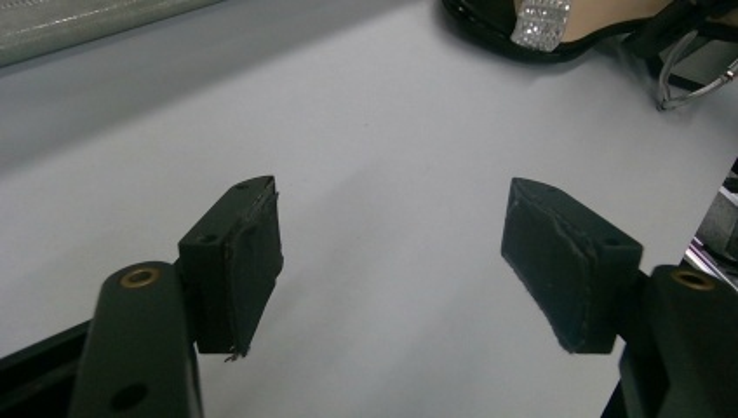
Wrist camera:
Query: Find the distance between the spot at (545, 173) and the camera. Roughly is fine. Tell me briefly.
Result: Close to 0.22 m.
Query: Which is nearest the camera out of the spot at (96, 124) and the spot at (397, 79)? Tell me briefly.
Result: It looks like the spot at (96, 124) is nearer.
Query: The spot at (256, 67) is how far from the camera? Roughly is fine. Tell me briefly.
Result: I'd say 0.19 m.
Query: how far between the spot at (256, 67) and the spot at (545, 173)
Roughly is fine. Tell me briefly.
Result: About 0.17 m.
